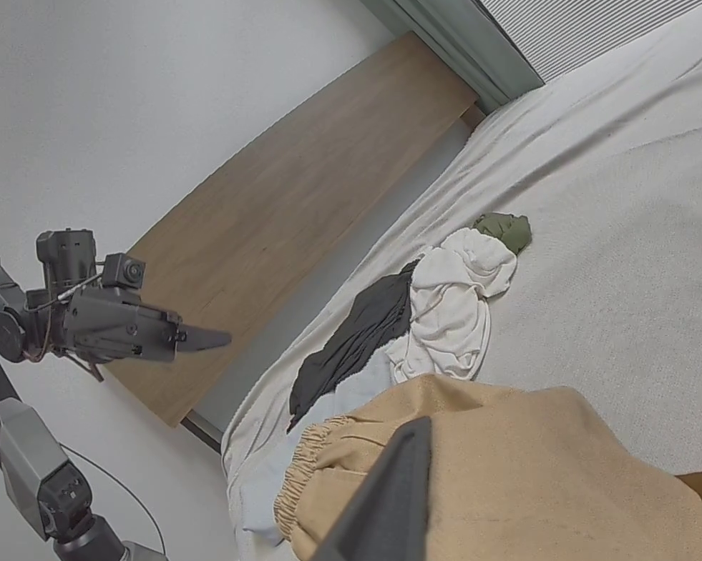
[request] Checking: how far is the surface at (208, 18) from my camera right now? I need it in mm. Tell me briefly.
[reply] About 1064 mm from the camera.
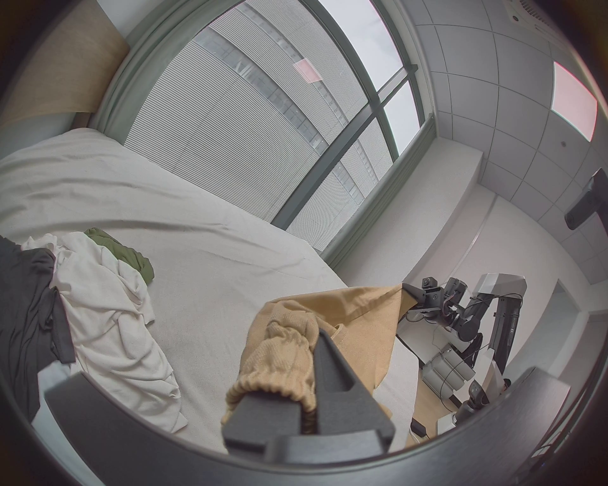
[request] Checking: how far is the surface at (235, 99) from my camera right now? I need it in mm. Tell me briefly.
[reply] About 809 mm from the camera.
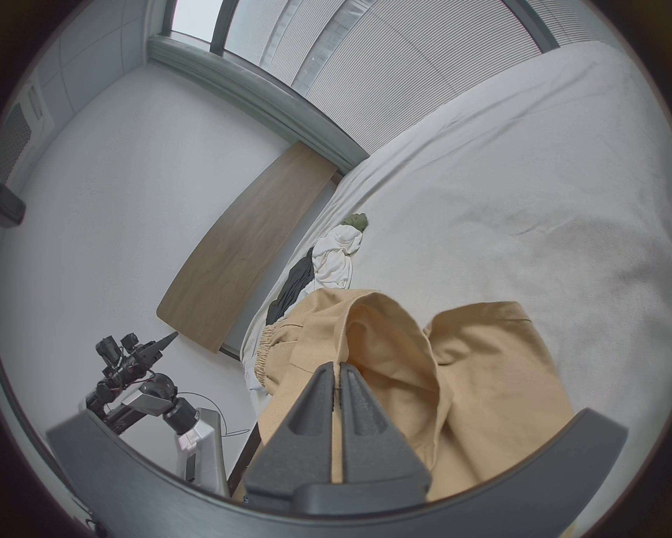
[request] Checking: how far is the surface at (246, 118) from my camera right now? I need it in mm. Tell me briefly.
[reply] About 1088 mm from the camera.
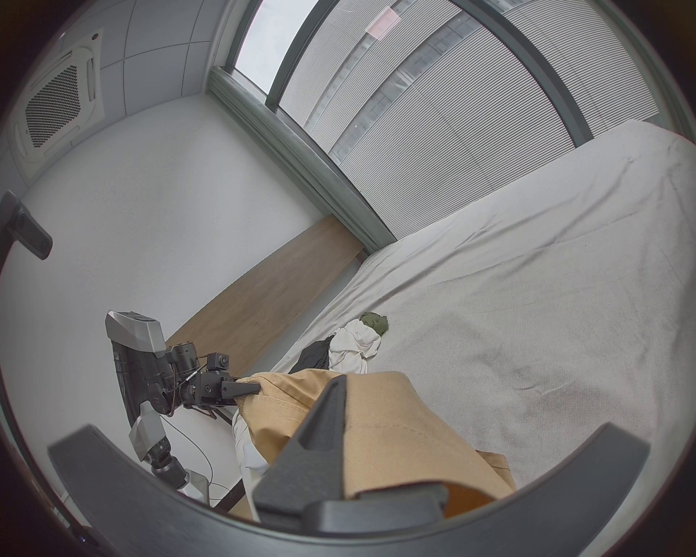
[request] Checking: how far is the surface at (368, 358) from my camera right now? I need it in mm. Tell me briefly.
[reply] About 476 mm from the camera.
